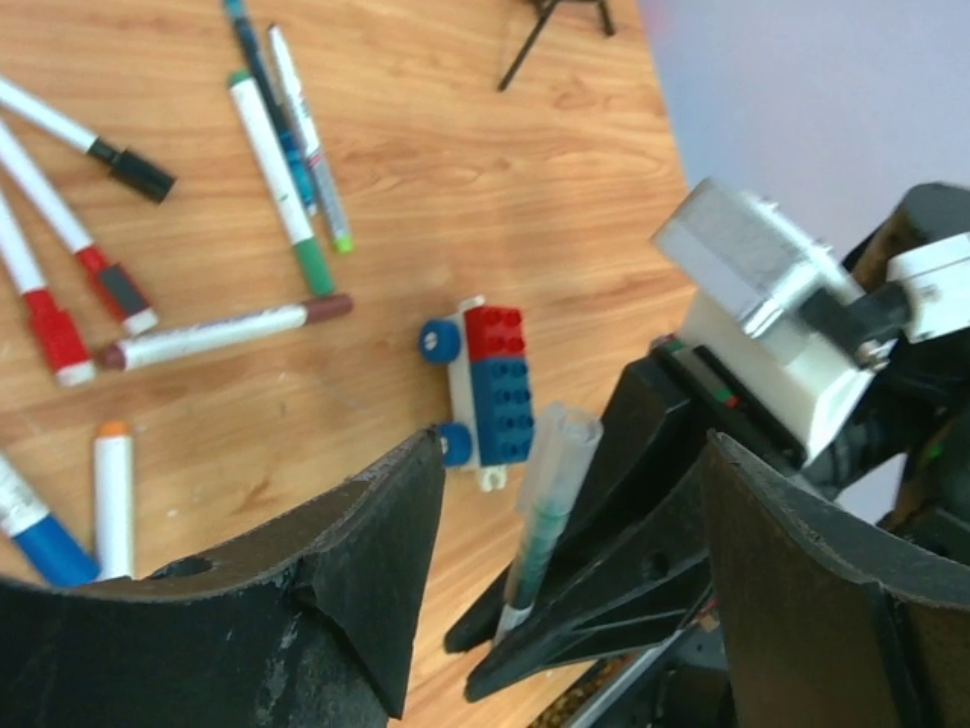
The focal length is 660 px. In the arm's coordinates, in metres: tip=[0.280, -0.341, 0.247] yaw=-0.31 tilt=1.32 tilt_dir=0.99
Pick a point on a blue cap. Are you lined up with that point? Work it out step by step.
Blue cap: pixel (59, 560)
Where the gripper would land if lowered vertically: (206, 510)
Error right in the picture ≈ -0.053 m
Error up in the picture ≈ -0.024 m
Picture right, in the arm's axes = (cos(yaw), sin(yaw)) = (cos(-0.31), sin(-0.31)) = (0.952, -0.305)
Picture up, in the arm's axes = (-sin(yaw), cos(yaw)) = (0.305, 0.952)
Move = error right * picture right + error up * picture up = -0.053 * (0.952, -0.305) + (-0.024) * (0.305, 0.952) = (-0.058, -0.007) m
Target = tip + move = (0.280, -0.341) + (-0.058, -0.007) = (0.222, -0.348) m
Distance to move = sqrt((-0.058)^2 + (-0.007)^2) = 0.058 m
Lined up (within 0.02 m)? 0.058 >= 0.02, so no
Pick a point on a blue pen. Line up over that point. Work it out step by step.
Blue pen: pixel (256, 69)
Where the gripper would land if lowered vertically: (206, 510)
Error right in the picture ≈ -0.022 m (measured in the arm's xy plane; from this camera angle, the point appears right of the landing spot)
Error up in the picture ≈ 0.229 m
Picture right, in the arm's axes = (cos(yaw), sin(yaw)) = (cos(-0.31), sin(-0.31)) = (0.952, -0.305)
Picture up, in the arm's axes = (-sin(yaw), cos(yaw)) = (0.305, 0.952)
Move = error right * picture right + error up * picture up = -0.022 * (0.952, -0.305) + 0.229 * (0.305, 0.952) = (0.049, 0.225) m
Target = tip + move = (0.280, -0.341) + (0.049, 0.225) = (0.329, -0.116) m
Distance to move = sqrt(0.049^2 + 0.225^2) = 0.230 m
Lined up to begin with (within 0.02 m)? 0.230 >= 0.02, so no
